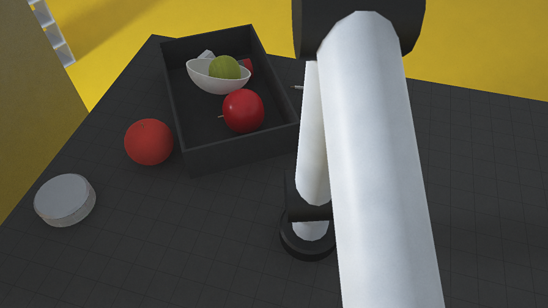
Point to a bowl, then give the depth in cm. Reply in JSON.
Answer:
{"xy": [214, 82], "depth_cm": 66.4}

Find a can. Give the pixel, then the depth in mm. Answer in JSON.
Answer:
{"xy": [65, 200], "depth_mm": 597}

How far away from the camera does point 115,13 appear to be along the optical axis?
8.581 feet

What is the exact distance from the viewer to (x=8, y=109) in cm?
97.9

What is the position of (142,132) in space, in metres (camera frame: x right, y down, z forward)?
(-0.216, -0.035, 0.629)

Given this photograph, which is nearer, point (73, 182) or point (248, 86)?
point (73, 182)

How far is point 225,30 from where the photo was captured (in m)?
0.80

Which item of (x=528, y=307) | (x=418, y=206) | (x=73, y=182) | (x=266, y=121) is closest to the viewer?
(x=418, y=206)

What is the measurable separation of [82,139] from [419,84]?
679 mm

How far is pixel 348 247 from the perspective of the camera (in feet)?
0.67

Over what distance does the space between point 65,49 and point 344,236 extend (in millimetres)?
2517

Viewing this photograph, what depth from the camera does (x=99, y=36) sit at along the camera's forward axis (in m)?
2.45

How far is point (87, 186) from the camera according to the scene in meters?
0.61

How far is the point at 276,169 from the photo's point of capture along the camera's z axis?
673 millimetres

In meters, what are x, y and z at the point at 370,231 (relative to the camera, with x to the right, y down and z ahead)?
(0.049, 0.040, 0.197)

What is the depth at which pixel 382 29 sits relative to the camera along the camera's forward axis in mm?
229

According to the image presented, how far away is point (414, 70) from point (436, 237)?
6.036ft

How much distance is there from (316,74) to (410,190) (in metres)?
0.13

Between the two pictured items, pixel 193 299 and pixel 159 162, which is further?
pixel 159 162
